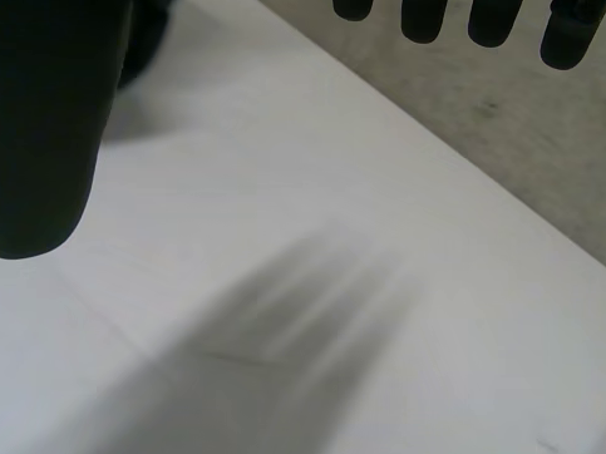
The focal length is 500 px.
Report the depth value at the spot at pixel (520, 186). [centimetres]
64.8 centimetres
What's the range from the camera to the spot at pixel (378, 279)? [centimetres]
36.3 centimetres
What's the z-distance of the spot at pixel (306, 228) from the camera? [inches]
14.4 inches
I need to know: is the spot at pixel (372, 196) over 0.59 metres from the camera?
No
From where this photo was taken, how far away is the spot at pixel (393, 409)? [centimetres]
28.3 centimetres
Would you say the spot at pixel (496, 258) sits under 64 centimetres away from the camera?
Yes
